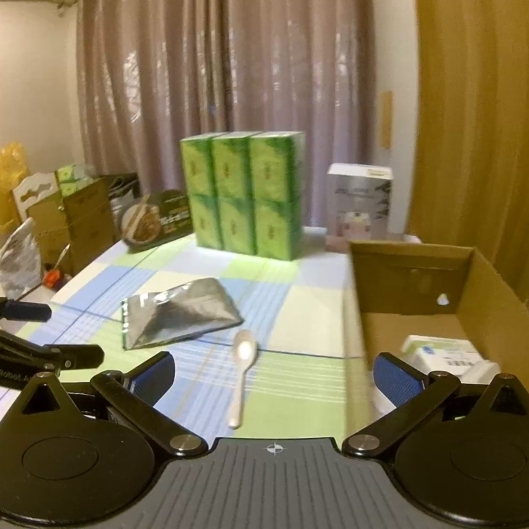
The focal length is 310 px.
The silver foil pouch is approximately 76 millimeters in width.
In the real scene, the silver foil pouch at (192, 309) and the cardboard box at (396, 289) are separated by 309 millimeters, point to point.
